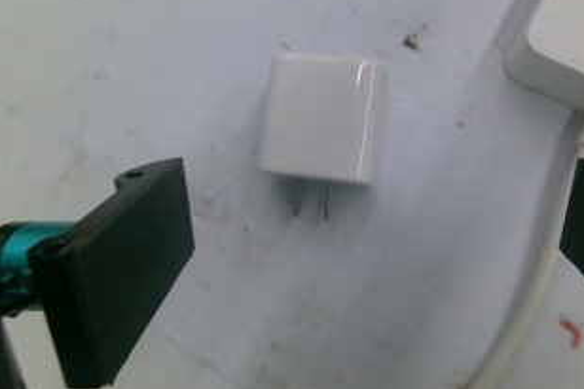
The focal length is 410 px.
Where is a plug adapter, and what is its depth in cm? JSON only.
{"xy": [327, 97], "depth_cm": 15.4}
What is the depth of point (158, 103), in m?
0.199
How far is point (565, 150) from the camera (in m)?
0.170
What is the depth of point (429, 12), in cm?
18.6
